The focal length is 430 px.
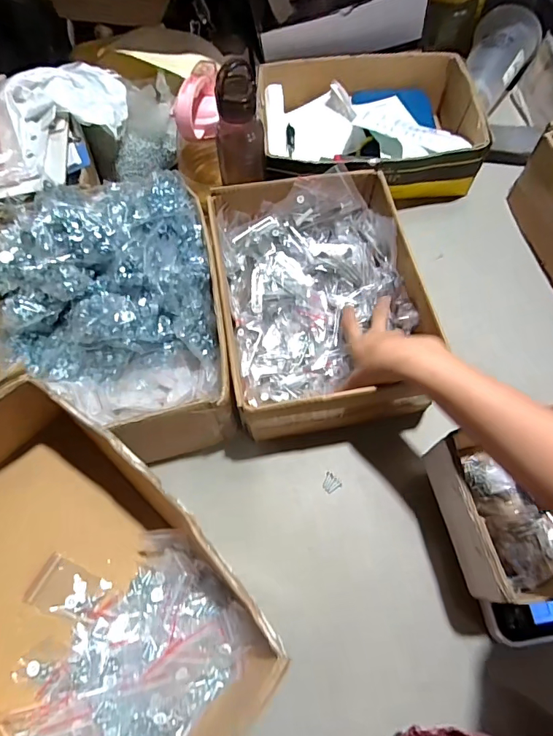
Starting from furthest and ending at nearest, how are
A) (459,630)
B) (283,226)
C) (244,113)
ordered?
(283,226), (244,113), (459,630)

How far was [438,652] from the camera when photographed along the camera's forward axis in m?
0.48

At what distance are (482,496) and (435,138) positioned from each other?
552mm

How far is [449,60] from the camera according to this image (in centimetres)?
73.2

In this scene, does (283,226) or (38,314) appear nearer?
(38,314)

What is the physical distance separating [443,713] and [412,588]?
0.12 m

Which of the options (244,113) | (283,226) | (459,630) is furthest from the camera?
(283,226)

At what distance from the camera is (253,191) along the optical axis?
605 mm

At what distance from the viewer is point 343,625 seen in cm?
50.0

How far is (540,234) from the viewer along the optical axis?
66.7cm

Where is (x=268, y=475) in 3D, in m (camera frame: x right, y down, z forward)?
(-0.011, 0.140, 0.564)

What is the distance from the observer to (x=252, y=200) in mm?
613

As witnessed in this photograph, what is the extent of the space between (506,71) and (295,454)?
0.77 metres

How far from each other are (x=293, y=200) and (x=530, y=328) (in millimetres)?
396

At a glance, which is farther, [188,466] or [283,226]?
[283,226]

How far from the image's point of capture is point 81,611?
1.201 feet

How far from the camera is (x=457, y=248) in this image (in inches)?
27.73

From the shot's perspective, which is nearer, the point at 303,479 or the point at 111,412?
the point at 111,412

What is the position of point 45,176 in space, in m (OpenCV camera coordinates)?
(-0.298, -0.247, 0.562)

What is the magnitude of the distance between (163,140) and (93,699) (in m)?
0.73

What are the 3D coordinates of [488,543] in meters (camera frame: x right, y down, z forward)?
(0.200, 0.166, 0.410)

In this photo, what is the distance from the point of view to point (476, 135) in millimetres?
674

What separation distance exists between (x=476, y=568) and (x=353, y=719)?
0.20m
